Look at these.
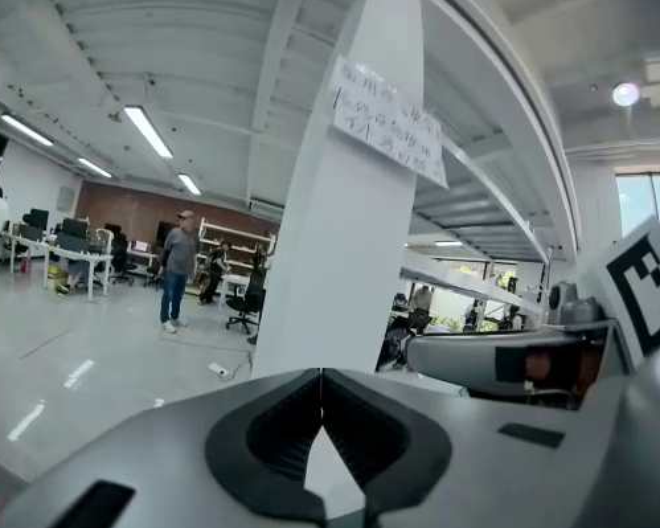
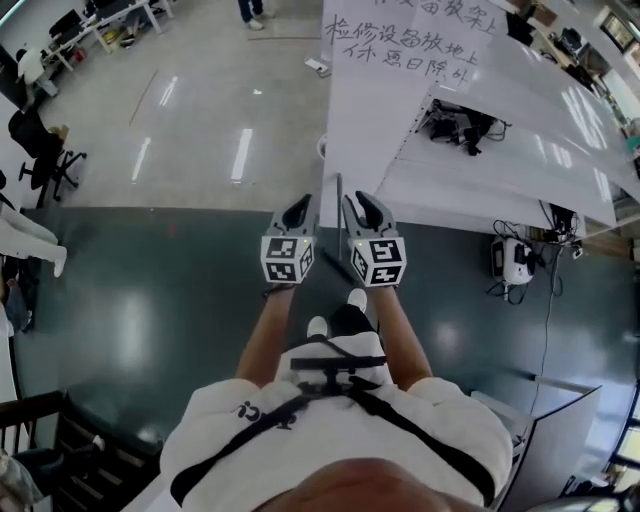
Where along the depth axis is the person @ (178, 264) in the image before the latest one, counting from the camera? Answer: about 2.38m
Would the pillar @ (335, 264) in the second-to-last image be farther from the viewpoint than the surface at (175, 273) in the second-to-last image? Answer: no
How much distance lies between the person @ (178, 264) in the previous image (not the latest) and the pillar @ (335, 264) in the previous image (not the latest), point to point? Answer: about 2.97m
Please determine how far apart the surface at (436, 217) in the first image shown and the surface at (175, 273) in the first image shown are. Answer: about 3.14m
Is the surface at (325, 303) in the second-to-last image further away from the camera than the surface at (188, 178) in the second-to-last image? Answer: no
